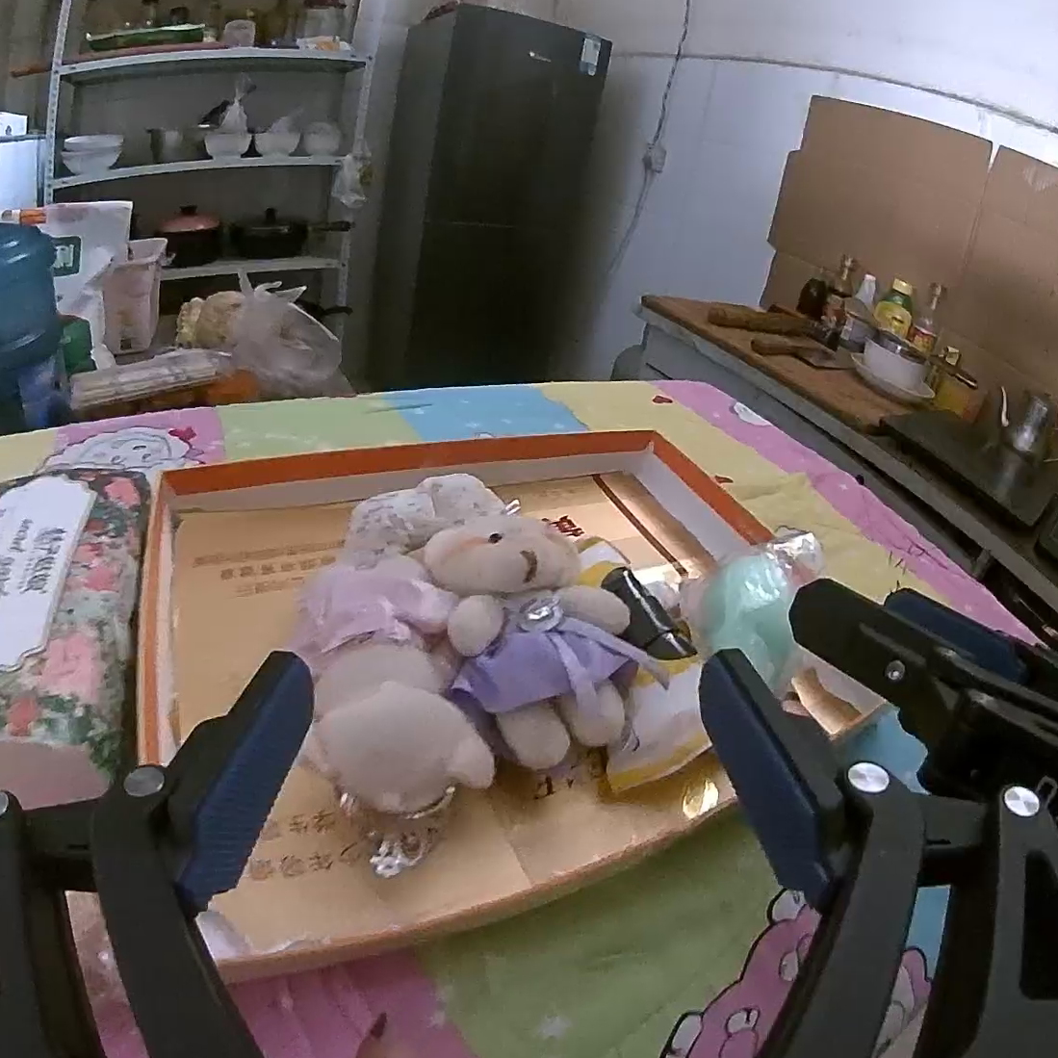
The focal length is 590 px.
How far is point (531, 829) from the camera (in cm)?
17.6
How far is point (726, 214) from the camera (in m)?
1.548
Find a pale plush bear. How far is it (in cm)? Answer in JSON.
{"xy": [545, 666], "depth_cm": 18.0}
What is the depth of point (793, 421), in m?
0.907
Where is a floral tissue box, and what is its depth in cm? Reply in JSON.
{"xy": [74, 523], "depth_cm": 17.7}
